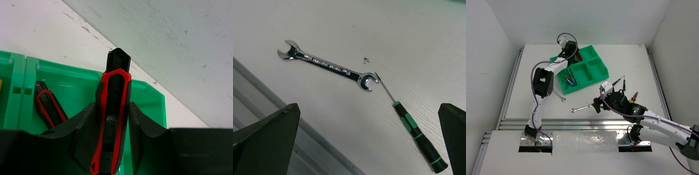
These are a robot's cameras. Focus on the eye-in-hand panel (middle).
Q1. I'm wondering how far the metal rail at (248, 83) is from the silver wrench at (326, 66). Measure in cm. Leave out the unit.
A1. 11.3

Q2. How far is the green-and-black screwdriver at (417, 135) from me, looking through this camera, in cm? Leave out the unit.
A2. 28.7

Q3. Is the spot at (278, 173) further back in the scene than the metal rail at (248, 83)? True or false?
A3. false

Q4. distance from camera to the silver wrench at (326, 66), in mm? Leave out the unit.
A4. 327

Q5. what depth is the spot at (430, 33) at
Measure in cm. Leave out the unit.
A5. 31.6

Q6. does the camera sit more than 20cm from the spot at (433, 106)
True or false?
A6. true

